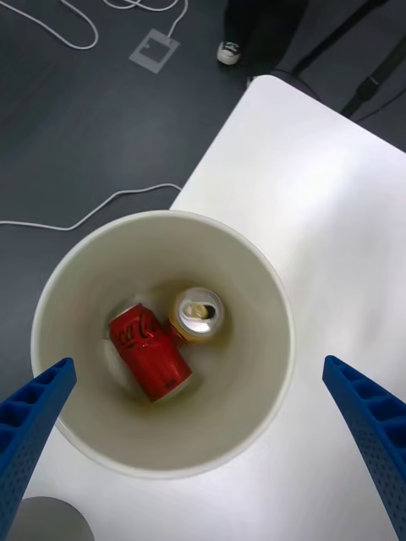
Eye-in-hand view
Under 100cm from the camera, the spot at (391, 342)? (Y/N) Y
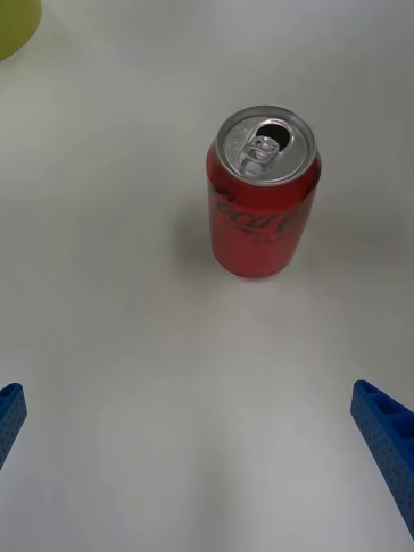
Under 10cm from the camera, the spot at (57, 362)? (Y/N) N
